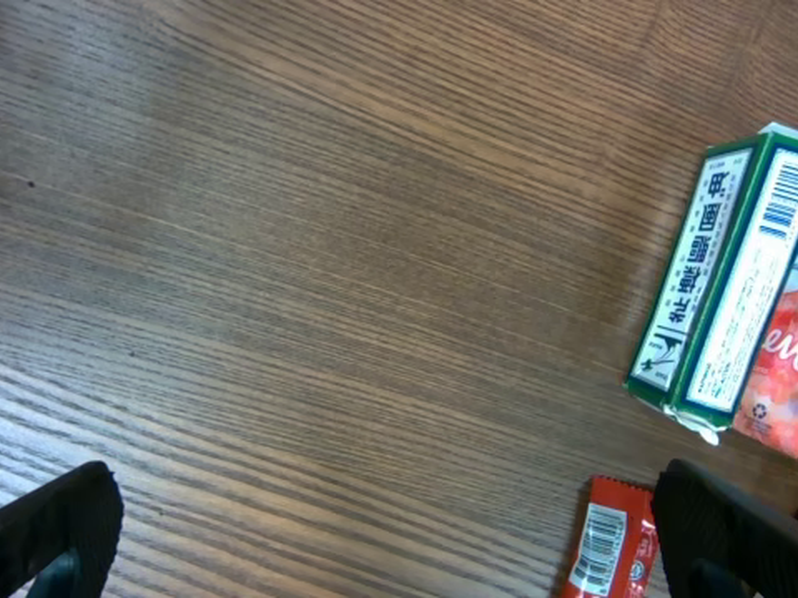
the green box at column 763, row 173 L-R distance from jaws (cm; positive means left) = -12
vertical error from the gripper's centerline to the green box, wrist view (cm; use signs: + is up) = 3
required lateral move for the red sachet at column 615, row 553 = right
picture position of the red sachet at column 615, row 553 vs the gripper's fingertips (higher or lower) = lower
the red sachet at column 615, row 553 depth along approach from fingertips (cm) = 7
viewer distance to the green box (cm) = 17
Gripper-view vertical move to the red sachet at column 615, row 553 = down
